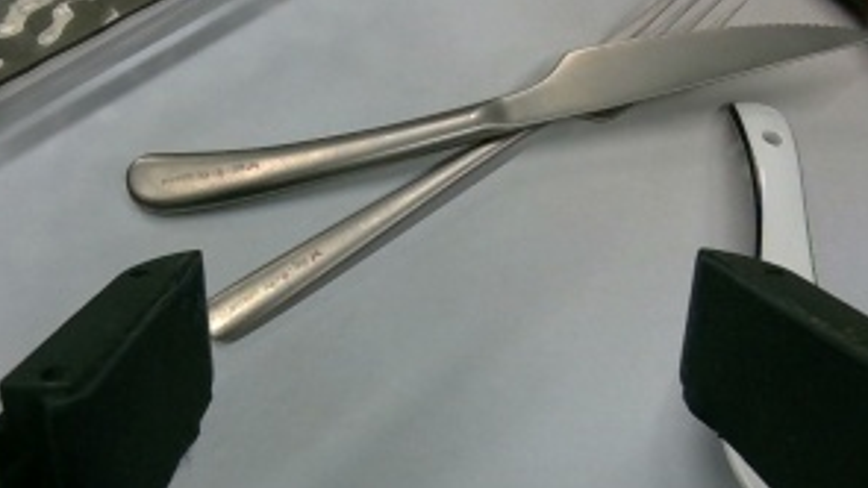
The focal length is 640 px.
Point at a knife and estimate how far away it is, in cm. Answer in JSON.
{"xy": [610, 74], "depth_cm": 19.6}
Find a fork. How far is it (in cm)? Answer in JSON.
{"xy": [689, 10], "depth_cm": 22.6}
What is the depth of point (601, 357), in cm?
17.9
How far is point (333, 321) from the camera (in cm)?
17.9
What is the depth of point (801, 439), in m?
0.076
